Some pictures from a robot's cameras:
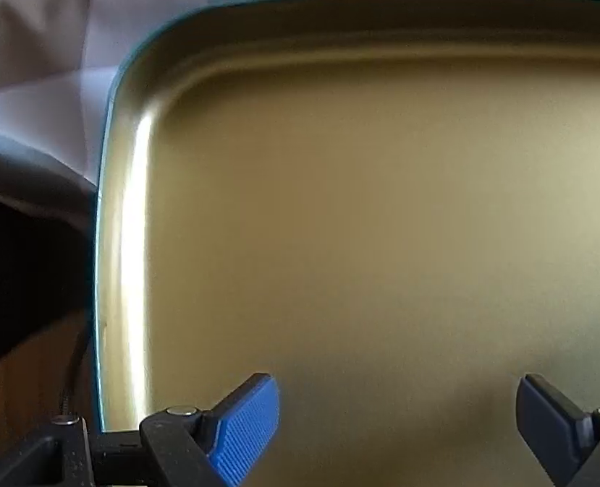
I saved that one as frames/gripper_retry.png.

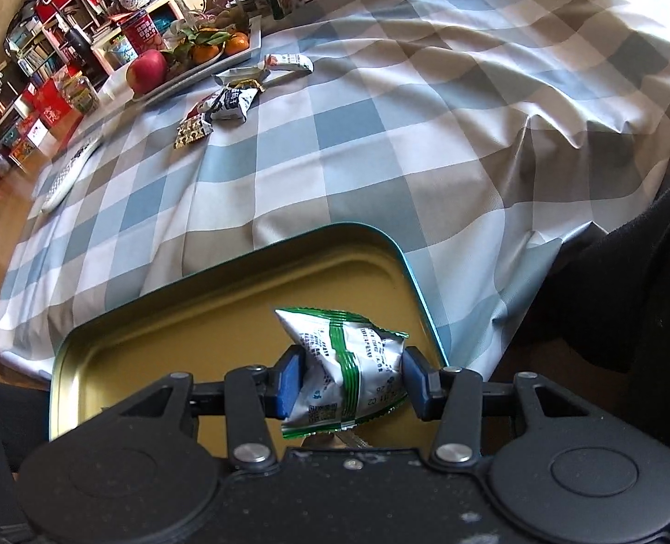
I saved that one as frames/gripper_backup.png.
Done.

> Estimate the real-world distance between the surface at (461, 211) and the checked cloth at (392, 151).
Approx. 3.3in
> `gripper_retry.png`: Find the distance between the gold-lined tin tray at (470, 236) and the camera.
Approx. 7.4in
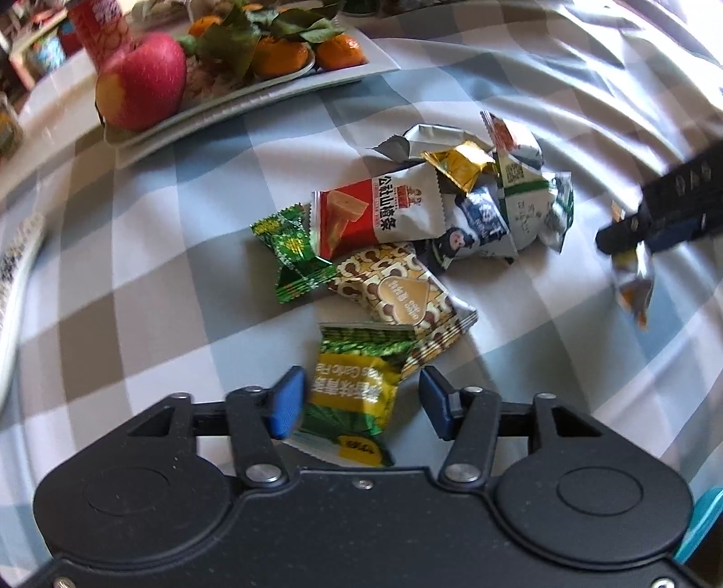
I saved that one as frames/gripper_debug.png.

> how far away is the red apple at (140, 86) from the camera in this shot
Approx. 6.0in
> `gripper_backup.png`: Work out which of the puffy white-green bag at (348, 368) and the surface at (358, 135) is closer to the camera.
The puffy white-green bag at (348, 368)
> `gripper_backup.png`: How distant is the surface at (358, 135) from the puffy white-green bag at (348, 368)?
Approx. 9.5in
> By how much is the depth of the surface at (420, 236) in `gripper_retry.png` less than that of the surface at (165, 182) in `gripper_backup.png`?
6.4in
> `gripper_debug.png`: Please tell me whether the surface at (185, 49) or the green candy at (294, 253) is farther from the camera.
The surface at (185, 49)
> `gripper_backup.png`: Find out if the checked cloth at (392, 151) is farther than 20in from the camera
No
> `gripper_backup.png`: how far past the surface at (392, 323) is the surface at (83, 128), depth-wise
Approx. 16.4in
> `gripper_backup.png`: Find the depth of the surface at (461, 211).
Approx. 9.2in
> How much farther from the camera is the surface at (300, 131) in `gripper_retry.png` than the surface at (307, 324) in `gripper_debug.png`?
1.1in
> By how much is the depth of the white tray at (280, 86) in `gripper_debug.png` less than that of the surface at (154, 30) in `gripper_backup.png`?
14.5in
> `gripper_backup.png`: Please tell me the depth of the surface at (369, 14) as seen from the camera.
Approx. 16.5in
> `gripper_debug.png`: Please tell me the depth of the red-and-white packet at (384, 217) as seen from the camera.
Approx. 6.8in
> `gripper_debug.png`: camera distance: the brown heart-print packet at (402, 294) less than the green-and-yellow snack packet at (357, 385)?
No
